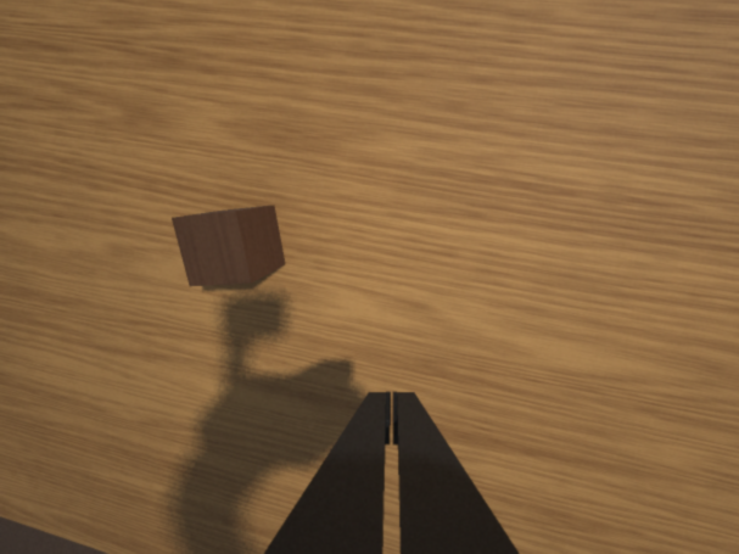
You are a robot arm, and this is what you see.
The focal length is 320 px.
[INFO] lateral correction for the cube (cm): 7.9 to the left
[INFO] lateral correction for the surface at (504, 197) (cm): 5.7 to the right
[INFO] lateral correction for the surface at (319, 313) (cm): 4.4 to the left
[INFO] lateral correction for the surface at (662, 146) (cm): 12.3 to the right
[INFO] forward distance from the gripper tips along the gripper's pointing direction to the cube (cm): 5.2
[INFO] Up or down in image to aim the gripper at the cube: up
